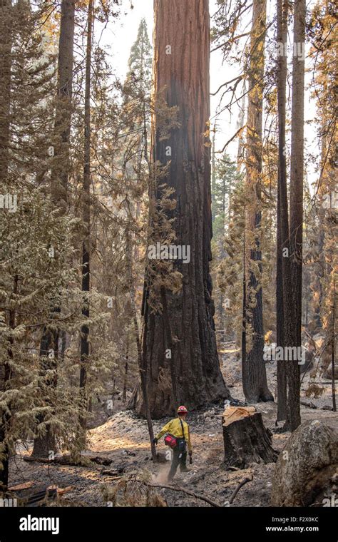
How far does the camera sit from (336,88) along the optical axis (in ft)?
28.1

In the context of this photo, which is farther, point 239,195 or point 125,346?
point 125,346

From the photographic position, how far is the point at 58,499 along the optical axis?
441cm

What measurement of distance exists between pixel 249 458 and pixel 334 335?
766 centimetres

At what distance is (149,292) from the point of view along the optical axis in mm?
9016

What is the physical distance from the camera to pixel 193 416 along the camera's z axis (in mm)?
9297

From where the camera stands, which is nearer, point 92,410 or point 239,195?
point 239,195

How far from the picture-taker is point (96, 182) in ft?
39.2

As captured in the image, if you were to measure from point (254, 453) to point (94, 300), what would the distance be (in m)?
3.48

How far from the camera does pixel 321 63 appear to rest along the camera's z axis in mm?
8852

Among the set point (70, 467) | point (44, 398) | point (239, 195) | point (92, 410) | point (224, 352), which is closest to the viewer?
point (44, 398)

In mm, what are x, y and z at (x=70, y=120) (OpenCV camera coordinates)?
(-1962, -3004, 9117)

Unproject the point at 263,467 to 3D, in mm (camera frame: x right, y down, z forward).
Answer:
(1308, 2719, 6305)

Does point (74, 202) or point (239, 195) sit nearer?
point (74, 202)

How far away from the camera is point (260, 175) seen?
38.0ft

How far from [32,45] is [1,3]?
5.42 ft

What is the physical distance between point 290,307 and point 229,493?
3.42 metres

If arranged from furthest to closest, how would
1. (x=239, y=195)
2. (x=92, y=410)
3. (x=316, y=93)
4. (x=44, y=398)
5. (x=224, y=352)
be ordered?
(x=224, y=352) > (x=92, y=410) > (x=239, y=195) > (x=316, y=93) > (x=44, y=398)

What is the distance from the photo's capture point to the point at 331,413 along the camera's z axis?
44.0ft

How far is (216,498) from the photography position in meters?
5.63

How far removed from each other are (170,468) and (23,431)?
3409mm

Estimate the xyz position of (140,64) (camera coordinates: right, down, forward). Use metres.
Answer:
(-2.46, -18.06, 39.84)

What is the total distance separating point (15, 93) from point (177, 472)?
25.1 ft
